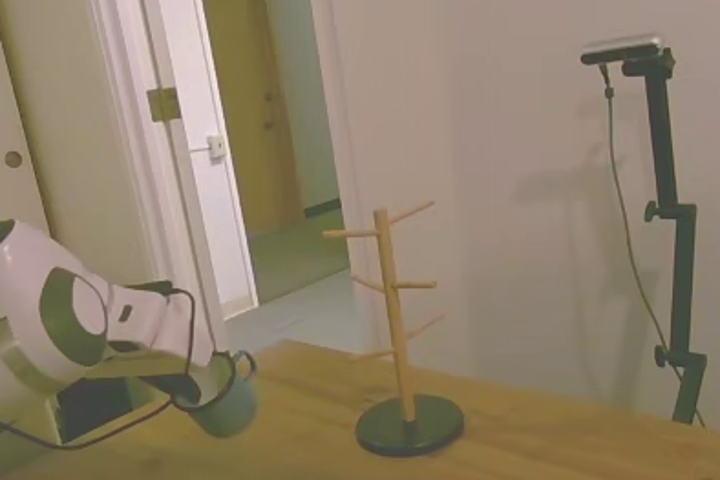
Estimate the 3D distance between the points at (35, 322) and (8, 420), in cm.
11.0
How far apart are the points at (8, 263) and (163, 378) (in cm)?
26.1
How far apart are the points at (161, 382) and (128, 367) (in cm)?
5.3
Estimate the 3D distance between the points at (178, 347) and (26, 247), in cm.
18.7
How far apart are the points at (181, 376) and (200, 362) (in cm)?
10.6
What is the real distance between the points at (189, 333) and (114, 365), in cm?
12.1
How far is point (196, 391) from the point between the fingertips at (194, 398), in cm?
1.7
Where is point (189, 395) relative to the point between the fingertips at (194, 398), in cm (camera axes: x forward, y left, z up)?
-2.8, -0.1, 1.0
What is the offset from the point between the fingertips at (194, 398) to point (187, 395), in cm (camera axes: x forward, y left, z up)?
-3.2, 0.0, 1.1
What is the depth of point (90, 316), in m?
0.685
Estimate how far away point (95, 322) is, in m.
0.689
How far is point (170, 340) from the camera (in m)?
0.781
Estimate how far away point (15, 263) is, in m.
0.672
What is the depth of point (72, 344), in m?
0.651
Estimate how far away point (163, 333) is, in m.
0.782
